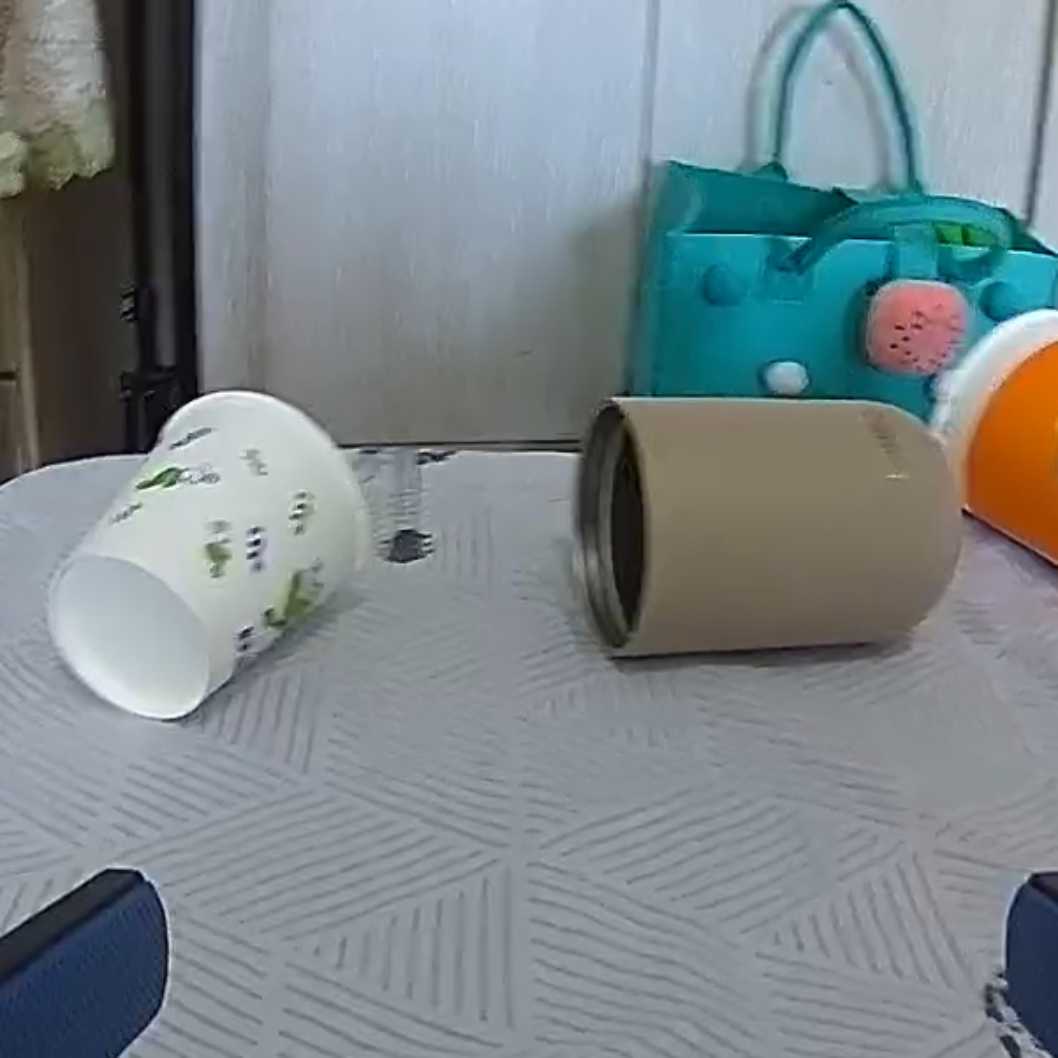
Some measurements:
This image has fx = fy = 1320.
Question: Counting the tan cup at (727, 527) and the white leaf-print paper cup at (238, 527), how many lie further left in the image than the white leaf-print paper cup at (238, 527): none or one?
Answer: none

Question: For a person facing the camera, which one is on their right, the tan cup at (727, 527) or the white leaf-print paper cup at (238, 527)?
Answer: the white leaf-print paper cup

